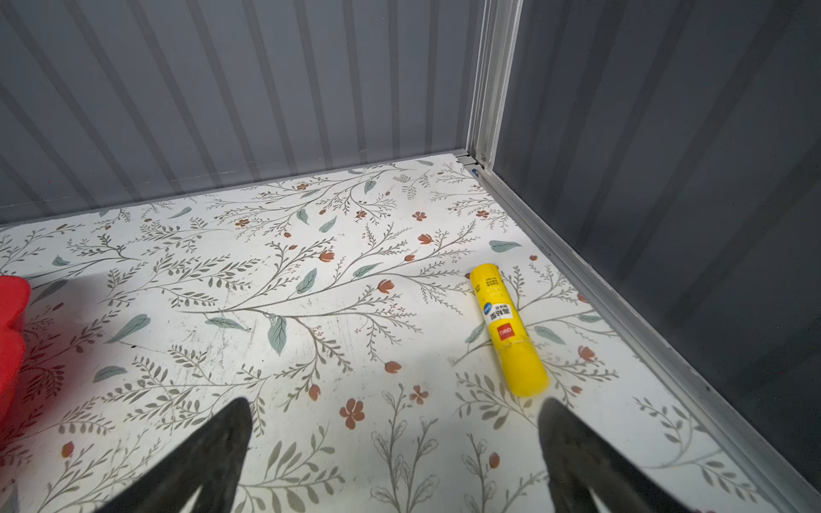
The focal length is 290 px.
Please work out how wide the yellow tube seen at <523, 367> is. Give it in millimetres. -> I'd put it at 24 millimetres.
What's the distance from my viewpoint to the yellow tube seen at <523, 367> (millimetres)? -> Roughly 185 millimetres from the viewpoint.
